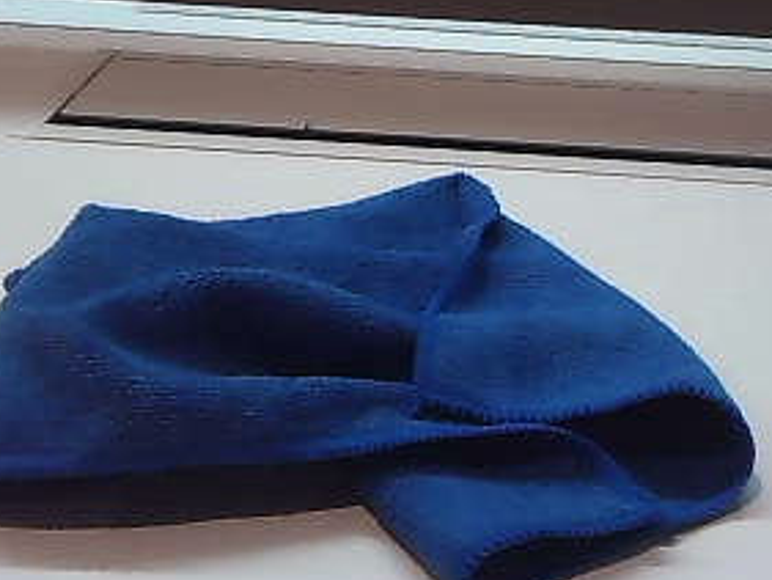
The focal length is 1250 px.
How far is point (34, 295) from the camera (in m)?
0.38
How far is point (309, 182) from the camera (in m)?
0.55
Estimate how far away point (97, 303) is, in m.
0.36
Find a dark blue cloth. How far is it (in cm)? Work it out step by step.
Position in the image: (402, 350)
Edge pixels: (6, 296), (751, 452)
Size in the image = √((751 - 6)² + (452 - 296)²) = 761 px
True size ≈ 22.6 cm
Distance = focal length · true size / size in the image = 1250 · 22.6 / 761 = 37.1 cm
